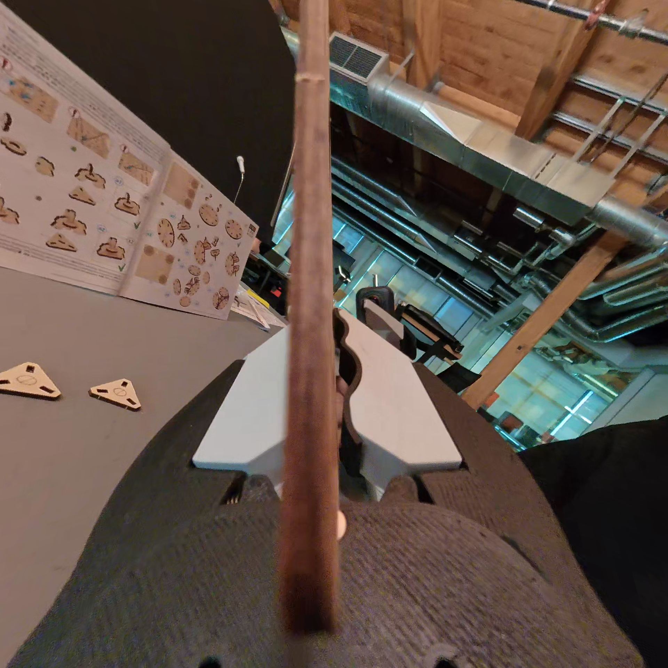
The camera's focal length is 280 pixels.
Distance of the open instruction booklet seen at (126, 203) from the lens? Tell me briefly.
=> Maybe 28.1 centimeters.
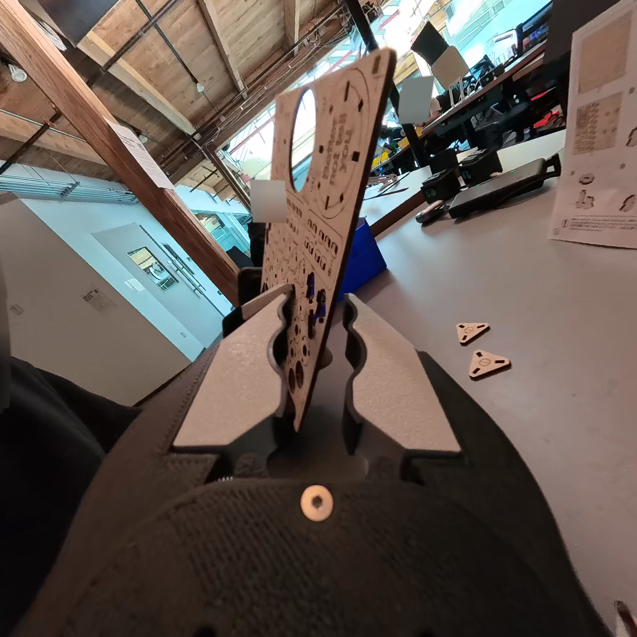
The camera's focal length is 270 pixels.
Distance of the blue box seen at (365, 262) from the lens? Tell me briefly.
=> Maybe 48.8 centimeters.
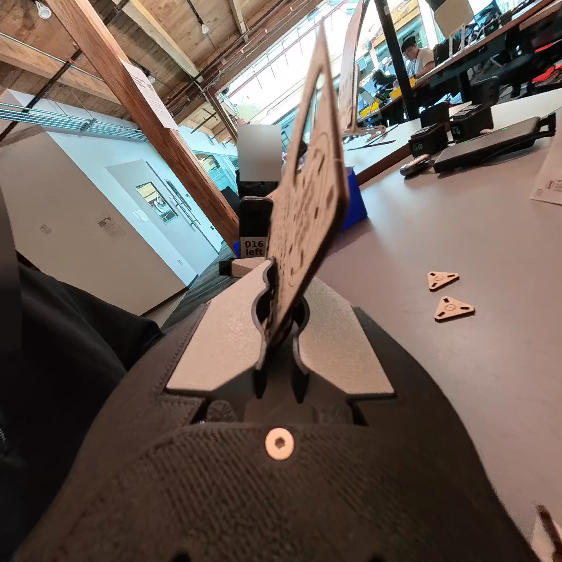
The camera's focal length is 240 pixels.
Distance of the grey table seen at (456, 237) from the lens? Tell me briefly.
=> Maybe 28.3 centimeters.
